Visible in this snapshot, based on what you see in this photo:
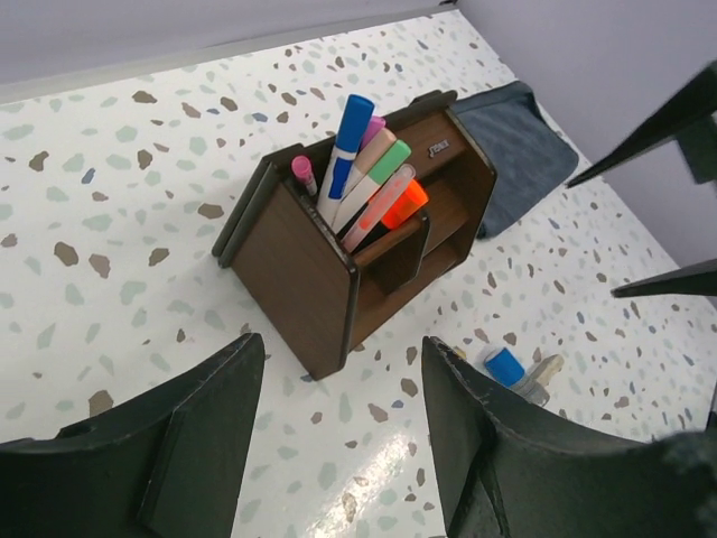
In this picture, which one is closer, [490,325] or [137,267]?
[137,267]

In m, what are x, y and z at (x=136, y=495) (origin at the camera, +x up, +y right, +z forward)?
(-0.033, -0.034, 0.064)

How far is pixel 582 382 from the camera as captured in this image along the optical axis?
0.497 metres

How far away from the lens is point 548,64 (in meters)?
0.757

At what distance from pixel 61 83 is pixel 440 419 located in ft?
1.392

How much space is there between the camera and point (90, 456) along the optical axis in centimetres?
5.3

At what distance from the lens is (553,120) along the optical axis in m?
0.747

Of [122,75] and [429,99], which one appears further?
[122,75]

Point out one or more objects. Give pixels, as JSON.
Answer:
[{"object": "orange highlighter", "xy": [406, 201]}]

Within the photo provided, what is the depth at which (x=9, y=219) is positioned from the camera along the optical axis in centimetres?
30.5

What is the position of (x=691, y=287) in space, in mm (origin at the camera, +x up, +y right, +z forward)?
(-10, 211, 279)

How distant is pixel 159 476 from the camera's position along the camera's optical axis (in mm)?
72

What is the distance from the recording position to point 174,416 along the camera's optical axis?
0.262ft

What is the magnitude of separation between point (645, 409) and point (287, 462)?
45.2 cm

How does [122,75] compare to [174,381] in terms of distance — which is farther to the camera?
[122,75]

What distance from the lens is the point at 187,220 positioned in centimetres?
36.5

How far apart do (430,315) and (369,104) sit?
245 millimetres

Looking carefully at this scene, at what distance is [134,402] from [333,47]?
560 millimetres
